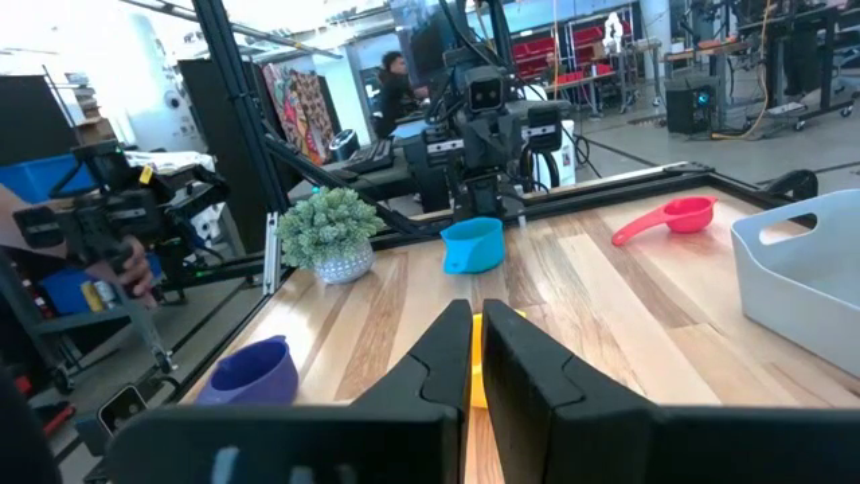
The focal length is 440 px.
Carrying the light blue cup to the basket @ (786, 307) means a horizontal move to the right in the frame.
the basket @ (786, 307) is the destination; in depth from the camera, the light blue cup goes closer
